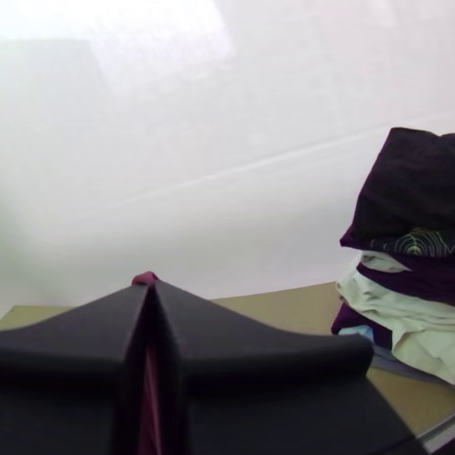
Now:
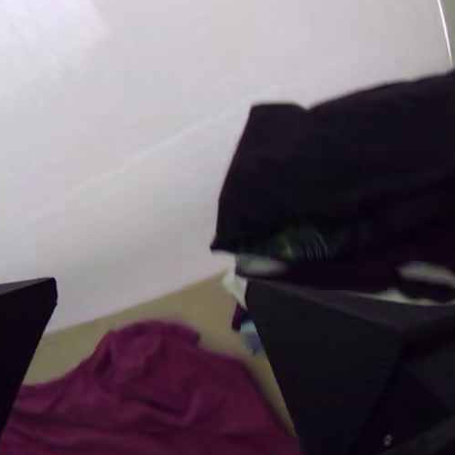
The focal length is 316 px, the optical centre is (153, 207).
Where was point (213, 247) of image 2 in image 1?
[343, 241]
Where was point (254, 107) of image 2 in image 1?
[392, 128]
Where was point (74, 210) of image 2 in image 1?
[208, 192]
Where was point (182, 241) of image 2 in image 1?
[298, 247]
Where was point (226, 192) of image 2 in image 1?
[366, 191]
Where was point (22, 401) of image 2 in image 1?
hidden
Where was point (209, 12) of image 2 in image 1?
[361, 38]
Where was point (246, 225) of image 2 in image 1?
[381, 221]
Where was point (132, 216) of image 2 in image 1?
[260, 211]
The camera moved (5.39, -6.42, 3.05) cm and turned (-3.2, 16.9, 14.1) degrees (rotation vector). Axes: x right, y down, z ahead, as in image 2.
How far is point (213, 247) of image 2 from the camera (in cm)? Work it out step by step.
In image 1: (343, 241)
Lens distortion: too large to triangulate
Estimated depth ≈ 31.6 cm
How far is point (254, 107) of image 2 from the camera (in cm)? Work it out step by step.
In image 1: (392, 128)
Lens distortion: too large to triangulate
Estimated depth ≈ 34.8 cm
